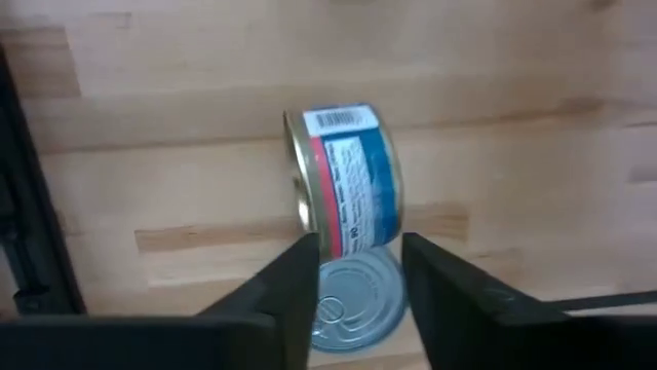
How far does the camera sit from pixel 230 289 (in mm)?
241

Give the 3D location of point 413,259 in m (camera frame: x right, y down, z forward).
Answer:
(0.023, 0.020, 0.093)

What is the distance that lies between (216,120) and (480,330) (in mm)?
190

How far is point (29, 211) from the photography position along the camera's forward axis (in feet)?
0.648

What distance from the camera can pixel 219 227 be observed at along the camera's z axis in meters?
0.227

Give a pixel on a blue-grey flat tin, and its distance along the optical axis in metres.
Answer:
(349, 299), 0.221 metres

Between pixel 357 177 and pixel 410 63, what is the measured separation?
4.42 inches

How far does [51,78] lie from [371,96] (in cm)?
19.0

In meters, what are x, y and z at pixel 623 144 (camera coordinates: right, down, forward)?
(0.215, -0.032, 0.242)

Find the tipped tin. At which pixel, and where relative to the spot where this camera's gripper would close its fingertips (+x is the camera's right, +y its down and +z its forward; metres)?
[344,190], offset (-0.005, -0.018, 0.025)

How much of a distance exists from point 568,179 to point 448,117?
0.109 meters

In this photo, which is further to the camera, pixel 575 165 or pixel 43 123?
pixel 575 165

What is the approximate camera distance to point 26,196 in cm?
19.6

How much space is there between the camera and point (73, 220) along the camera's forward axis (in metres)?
0.216

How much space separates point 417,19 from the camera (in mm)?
203

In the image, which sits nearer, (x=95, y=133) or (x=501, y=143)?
(x=95, y=133)

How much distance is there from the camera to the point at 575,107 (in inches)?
9.04

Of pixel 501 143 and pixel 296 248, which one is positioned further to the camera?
pixel 501 143

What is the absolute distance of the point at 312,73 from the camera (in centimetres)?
20.5
